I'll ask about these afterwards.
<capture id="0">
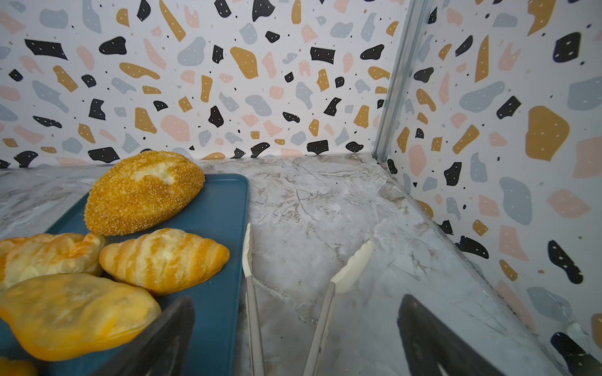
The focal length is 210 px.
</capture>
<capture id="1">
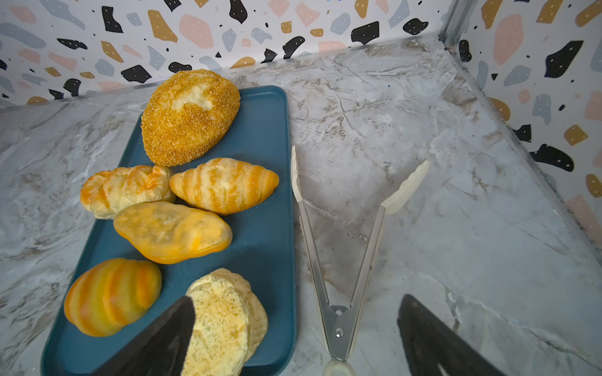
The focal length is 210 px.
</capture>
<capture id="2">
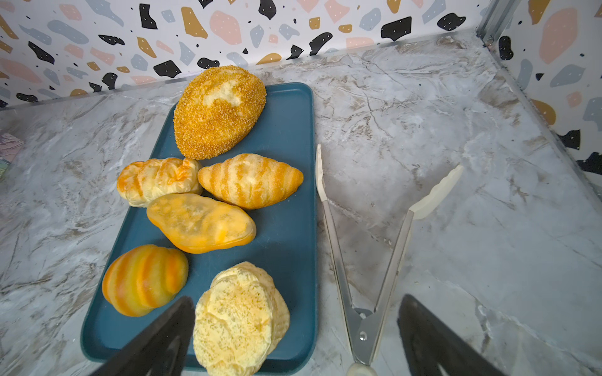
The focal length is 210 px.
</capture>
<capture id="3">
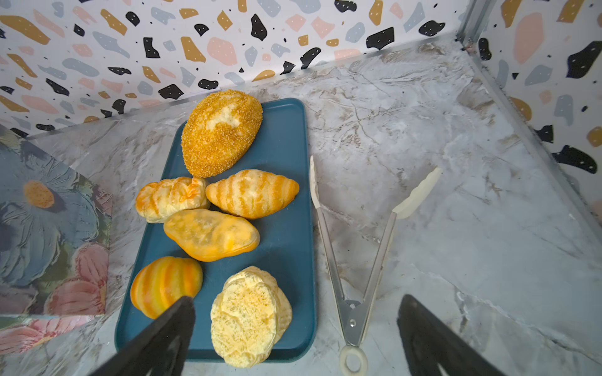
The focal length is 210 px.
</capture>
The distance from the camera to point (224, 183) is 12 inches.
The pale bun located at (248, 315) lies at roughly 8 inches from the camera.
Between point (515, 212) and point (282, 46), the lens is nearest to point (515, 212).
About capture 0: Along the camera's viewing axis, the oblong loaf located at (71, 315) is 7 inches out.
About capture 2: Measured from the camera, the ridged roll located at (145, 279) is 9 inches away.
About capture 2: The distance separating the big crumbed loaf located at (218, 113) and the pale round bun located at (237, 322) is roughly 9 inches.
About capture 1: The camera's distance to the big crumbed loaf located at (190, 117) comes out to 11 inches.
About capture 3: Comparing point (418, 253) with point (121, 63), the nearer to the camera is point (418, 253).
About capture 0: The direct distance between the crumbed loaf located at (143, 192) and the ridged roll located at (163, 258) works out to 4 inches.
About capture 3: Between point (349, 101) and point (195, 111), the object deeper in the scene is point (349, 101).
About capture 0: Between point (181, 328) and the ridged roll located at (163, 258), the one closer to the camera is point (181, 328).
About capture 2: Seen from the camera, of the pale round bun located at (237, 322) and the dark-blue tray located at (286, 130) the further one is the dark-blue tray.
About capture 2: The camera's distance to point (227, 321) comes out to 7 inches.
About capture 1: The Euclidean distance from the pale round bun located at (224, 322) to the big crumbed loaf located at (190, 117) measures 9 inches.
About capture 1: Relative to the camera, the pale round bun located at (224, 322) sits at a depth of 7 inches.
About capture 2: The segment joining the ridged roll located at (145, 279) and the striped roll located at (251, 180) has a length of 6 inches.
